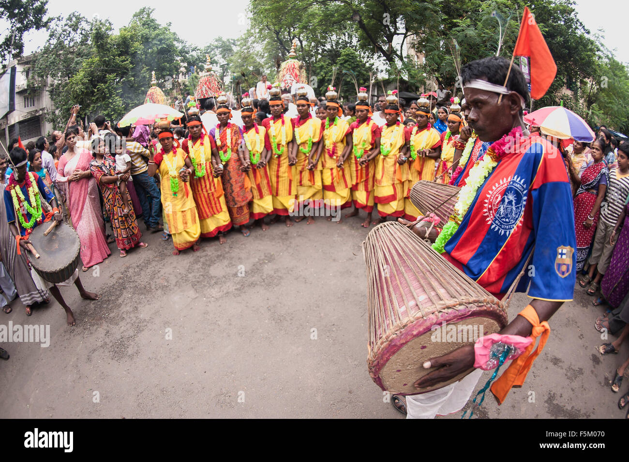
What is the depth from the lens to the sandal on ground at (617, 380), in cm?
339.1
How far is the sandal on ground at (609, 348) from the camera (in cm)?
376.4
